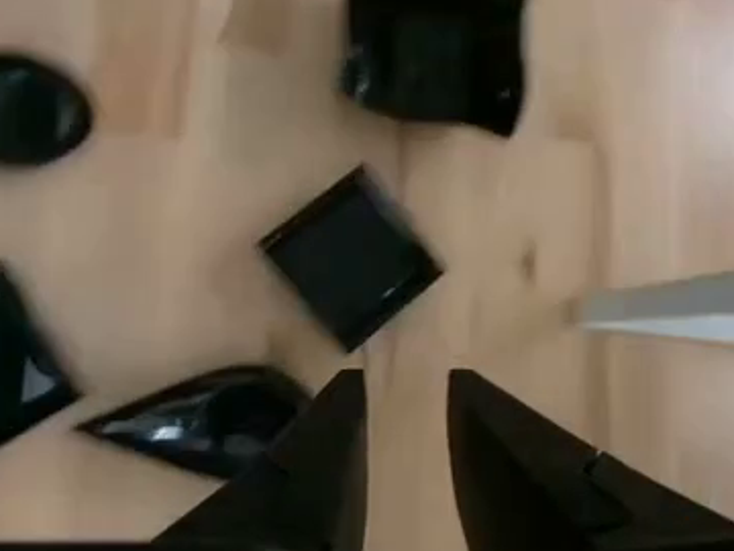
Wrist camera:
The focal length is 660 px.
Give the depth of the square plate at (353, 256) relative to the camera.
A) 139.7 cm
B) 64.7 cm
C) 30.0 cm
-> C) 30.0 cm
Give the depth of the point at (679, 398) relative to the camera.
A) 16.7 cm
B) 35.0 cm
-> B) 35.0 cm
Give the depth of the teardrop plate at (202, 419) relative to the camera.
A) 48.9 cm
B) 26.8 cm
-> B) 26.8 cm
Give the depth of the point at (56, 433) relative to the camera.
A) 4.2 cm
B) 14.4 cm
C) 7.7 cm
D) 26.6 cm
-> D) 26.6 cm
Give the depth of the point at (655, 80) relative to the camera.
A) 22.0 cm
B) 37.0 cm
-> B) 37.0 cm
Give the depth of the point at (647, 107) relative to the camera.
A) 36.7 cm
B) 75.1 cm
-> A) 36.7 cm
